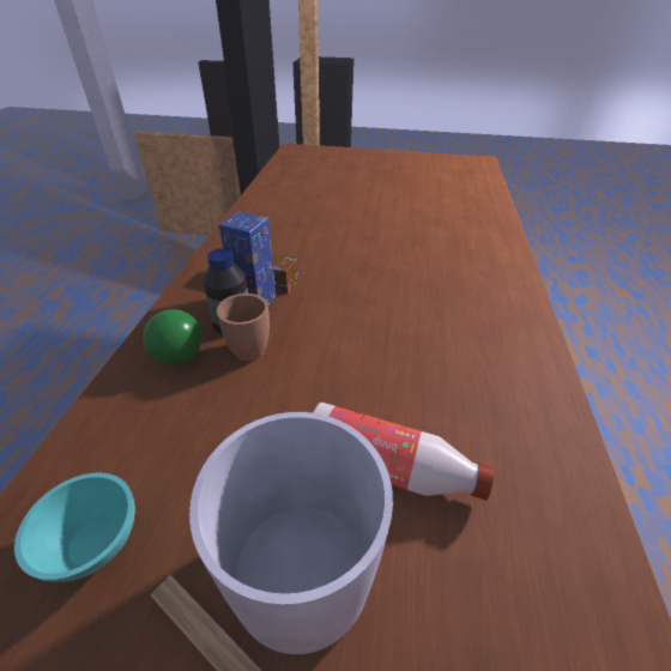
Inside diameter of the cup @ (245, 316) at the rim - 0.052 m
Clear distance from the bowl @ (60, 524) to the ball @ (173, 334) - 0.157 m
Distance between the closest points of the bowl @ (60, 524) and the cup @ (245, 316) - 0.189 m
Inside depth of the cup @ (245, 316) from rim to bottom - 0.061 m
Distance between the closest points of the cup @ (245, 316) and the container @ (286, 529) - 0.184 m
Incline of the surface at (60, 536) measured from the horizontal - 53 deg
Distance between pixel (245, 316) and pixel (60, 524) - 0.284 m
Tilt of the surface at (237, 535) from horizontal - 87 deg
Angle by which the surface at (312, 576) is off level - 0 deg
